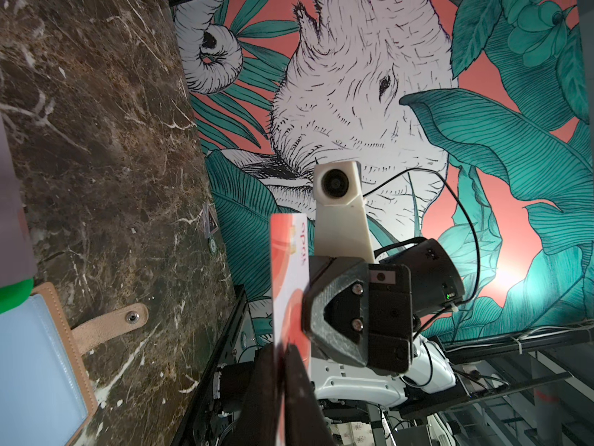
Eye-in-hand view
(1) depth from camera for the card at (289, 263)
In cm, please.
Solution: Approx. 8.4 cm
(2) How far from the camera would you say the surface at (376, 366) is (cm)?
Solution: Approx. 15.1 cm
(3) Of the surface at (80, 352) and the surface at (155, 18), which one is farther from the camera?
Solution: The surface at (155, 18)
(4) What is the depth value of the surface at (159, 211) (cm)?
Solution: Approx. 33.4 cm
(5) What's the depth of the surface at (257, 106) in this frame (cm)?
Solution: Approx. 61.2 cm
(6) So how far away from us is the surface at (351, 98) in this picture (cm)?
Solution: Approx. 60.9 cm
